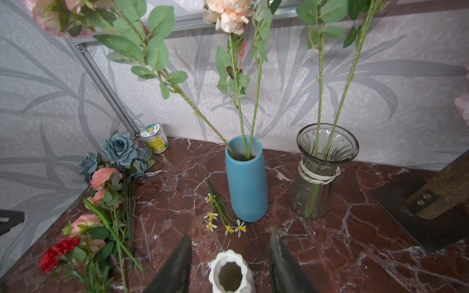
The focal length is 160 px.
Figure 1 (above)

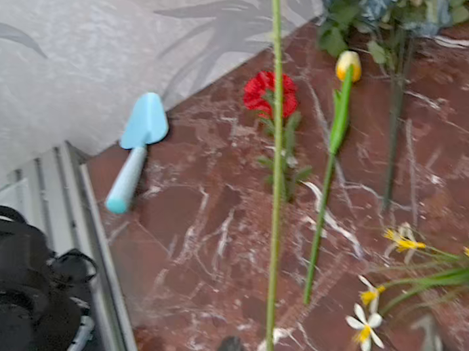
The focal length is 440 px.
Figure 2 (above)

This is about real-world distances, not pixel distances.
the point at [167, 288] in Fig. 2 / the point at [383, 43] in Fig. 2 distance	15.8 inches
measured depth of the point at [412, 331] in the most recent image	15.5 inches
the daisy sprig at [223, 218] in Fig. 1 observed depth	17.9 inches
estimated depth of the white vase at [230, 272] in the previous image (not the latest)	9.7 inches
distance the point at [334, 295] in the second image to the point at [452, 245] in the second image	4.9 inches
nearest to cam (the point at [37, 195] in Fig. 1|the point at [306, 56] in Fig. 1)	the point at [306, 56] in Fig. 1
